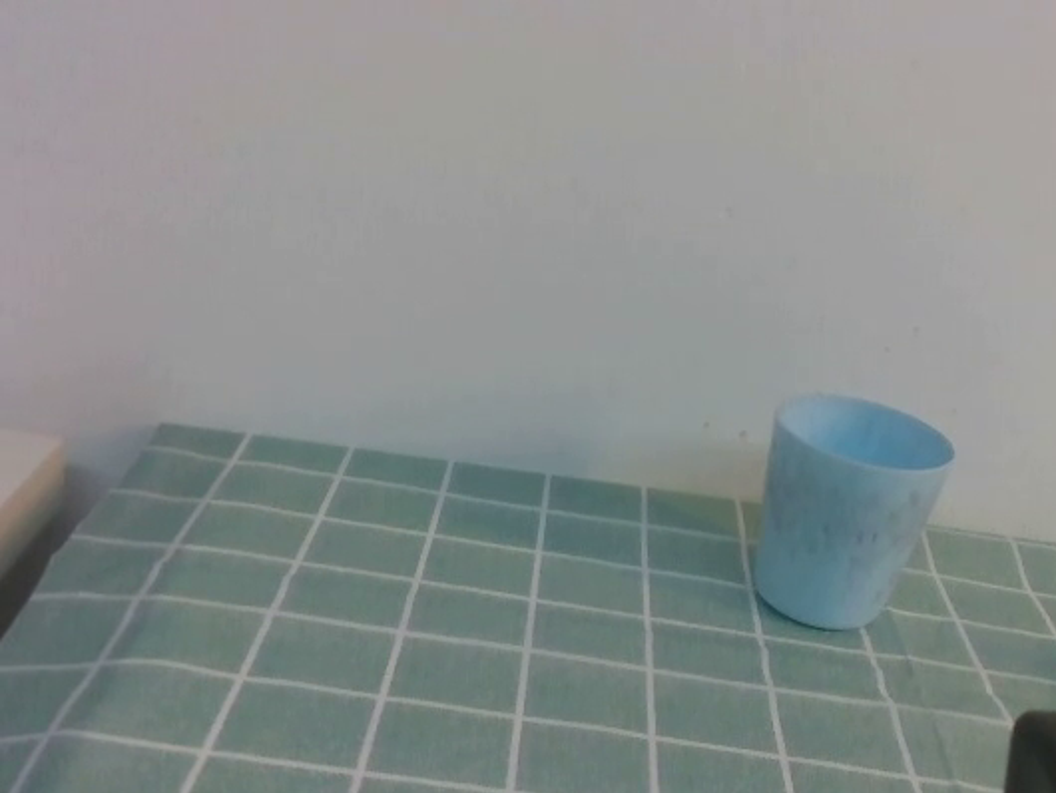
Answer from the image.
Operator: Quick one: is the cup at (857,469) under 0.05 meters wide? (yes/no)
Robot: No.
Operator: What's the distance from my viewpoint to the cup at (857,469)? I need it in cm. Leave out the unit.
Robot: 48.5
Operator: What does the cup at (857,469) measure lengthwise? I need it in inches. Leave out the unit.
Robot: 4.2
